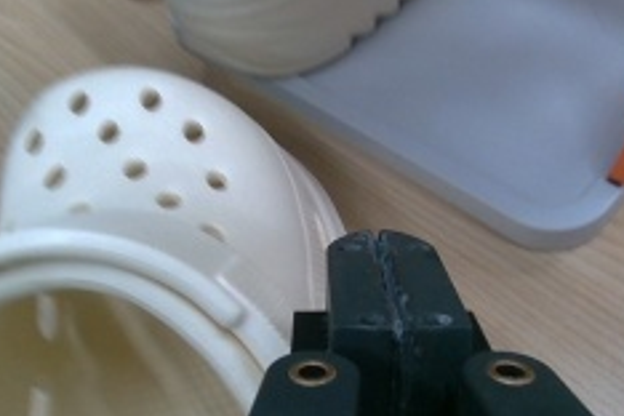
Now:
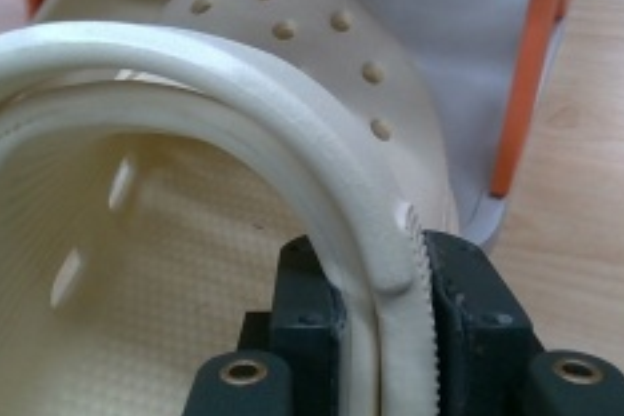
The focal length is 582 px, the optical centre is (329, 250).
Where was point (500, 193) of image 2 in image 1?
[620, 180]
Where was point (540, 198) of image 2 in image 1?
out of view
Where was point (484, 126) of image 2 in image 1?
out of view
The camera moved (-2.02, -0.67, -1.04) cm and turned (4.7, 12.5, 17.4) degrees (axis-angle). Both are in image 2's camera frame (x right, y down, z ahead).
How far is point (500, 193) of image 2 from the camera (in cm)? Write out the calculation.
Same point in image 1: (620, 180)
Lens distortion: small
Without the rotation = (620, 180) rotated by (-4.7, -12.5, -17.4) degrees = (451, 172)
Shift in x = 451 - 500 = -49 px
Pixels from centre = 451 - 329 = 122 px
Depth = (focal length * move right - pixels from centre * move ahead) / shift = (582 * (-2.02) - 122 * (-1.04)) / (-49) = (-1175.64 - (-126.88)) / (-49) = -1048.76 / (-49) = 21.4 cm
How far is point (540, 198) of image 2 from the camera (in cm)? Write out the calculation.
Same point in image 1: out of view, so can't triangulate
Depth ≈ 23.0 cm
